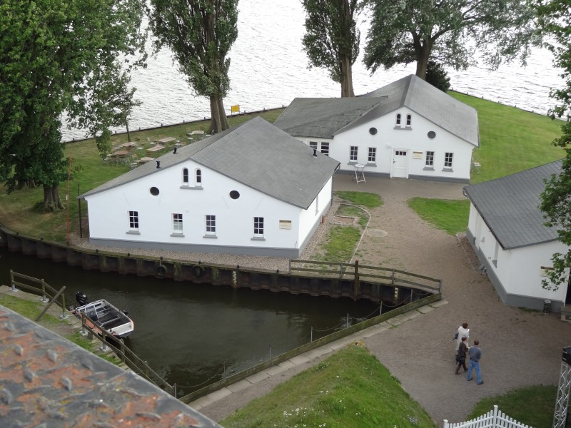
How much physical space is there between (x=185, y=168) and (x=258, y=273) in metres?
6.93

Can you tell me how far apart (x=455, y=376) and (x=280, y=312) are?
11.1 meters

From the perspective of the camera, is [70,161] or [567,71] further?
[70,161]

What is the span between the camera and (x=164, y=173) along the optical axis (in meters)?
36.9

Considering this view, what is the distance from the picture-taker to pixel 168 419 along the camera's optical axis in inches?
164

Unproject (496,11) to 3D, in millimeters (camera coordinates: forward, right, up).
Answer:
(64750, 20121, 19372)

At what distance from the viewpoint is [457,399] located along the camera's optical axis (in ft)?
79.6

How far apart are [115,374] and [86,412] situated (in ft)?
1.14

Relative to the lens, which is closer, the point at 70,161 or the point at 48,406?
the point at 48,406

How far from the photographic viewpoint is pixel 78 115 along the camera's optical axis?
139 feet

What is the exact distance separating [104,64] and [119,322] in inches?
754

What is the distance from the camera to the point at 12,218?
1693 inches

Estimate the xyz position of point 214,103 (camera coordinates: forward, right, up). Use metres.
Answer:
(60.09, -6.29, 9.76)

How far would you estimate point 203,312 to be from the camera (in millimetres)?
34625

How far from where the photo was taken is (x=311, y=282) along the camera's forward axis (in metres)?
35.3

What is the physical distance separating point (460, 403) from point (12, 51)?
28.4 m

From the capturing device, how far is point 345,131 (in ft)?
169

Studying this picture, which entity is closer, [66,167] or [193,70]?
[66,167]

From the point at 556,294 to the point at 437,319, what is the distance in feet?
17.8

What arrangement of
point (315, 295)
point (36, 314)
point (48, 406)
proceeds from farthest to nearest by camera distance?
point (315, 295) → point (36, 314) → point (48, 406)

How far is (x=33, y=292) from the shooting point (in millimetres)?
36625

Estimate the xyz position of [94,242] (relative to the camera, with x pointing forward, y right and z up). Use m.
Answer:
(38.91, -10.94, -1.62)

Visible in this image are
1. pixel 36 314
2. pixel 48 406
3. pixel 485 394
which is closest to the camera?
pixel 48 406
